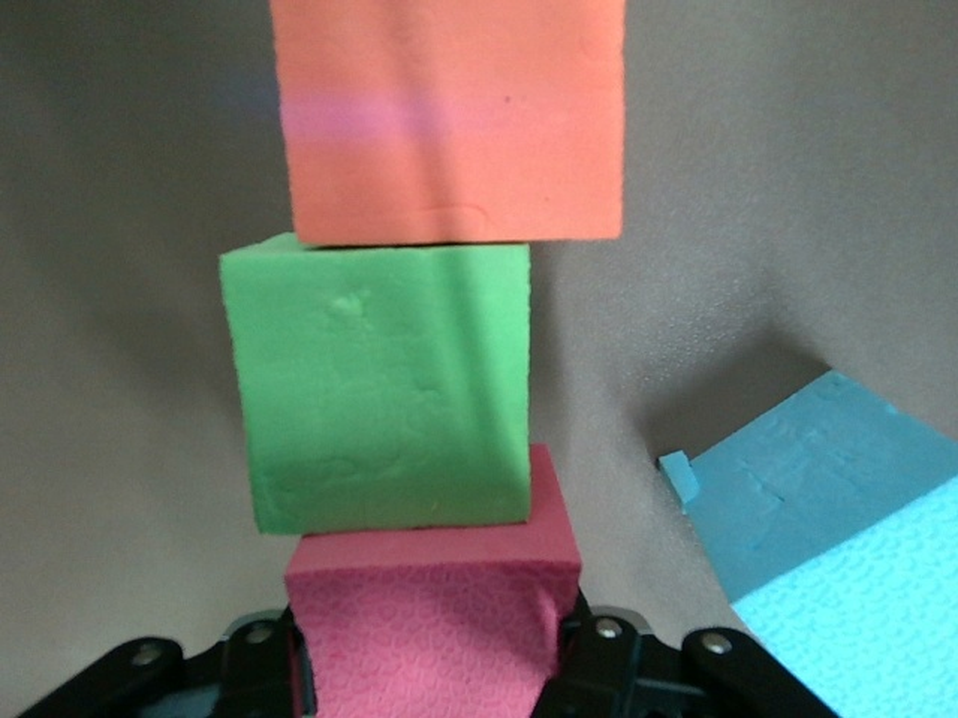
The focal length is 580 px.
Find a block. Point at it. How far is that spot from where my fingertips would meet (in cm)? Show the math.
Where the fingertips would meet: at (444, 572), depth ≈ 16.4 cm
Block: at (443, 120), depth ≈ 10.0 cm
Forward = object depth - fingertip depth = 10.0 - 16.4 = -6.4 cm
Right of the fingertips ≈ 0.4 cm
Down from the fingertips ≈ -10.2 cm
Total distance = √(forward² + right² + down²) = √((-6.4)² + 0.4² + (-10.2)²) = 12.0 cm
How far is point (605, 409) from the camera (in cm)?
17.8
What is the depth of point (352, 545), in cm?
11.8
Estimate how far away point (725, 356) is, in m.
0.172
